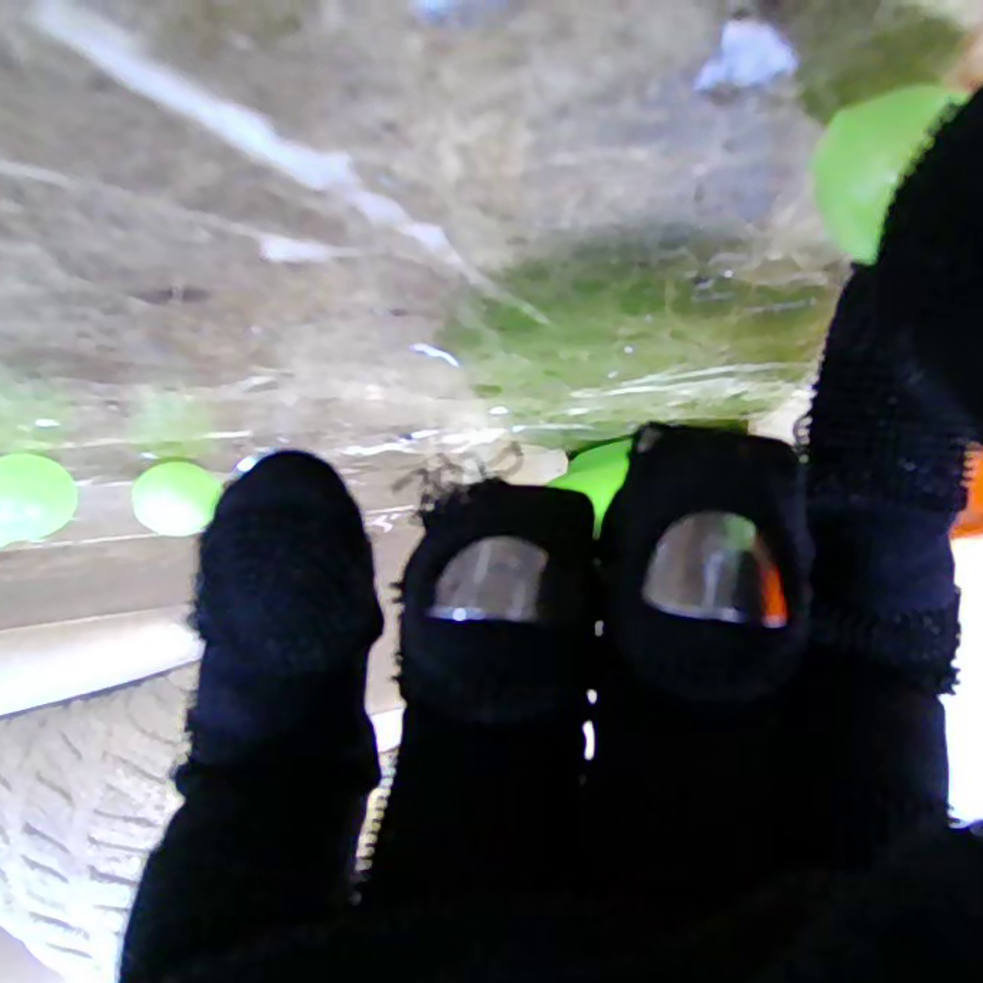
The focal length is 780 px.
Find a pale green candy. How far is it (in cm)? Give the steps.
Position in the image: (25, 491)
Opposite edges: (18, 453), (28, 541)
Span in pixels = √((28 − 18)² + (541 − 453)²) = 89 px
Physical span ≈ 1.9 cm
Distance = focal length × physical span / span in pixels = 780 × 1.9 / 89 = 16.7 cm
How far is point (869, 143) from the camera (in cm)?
8.4
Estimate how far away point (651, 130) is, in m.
0.083
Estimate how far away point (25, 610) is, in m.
0.432
